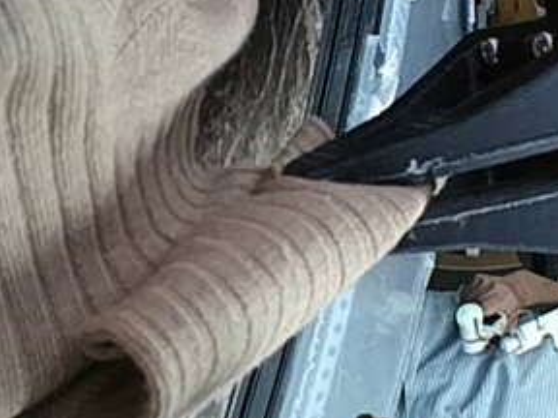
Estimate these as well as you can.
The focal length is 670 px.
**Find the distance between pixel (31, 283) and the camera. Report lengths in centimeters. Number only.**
9.0

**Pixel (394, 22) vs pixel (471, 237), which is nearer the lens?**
pixel (471, 237)

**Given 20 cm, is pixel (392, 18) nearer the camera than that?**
nope

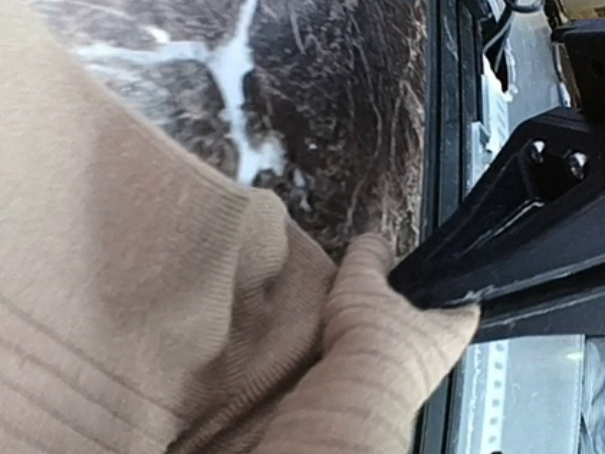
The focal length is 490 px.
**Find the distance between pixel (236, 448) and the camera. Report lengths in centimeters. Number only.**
9.4

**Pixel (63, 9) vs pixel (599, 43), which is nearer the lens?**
pixel (63, 9)

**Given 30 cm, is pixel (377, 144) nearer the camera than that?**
yep

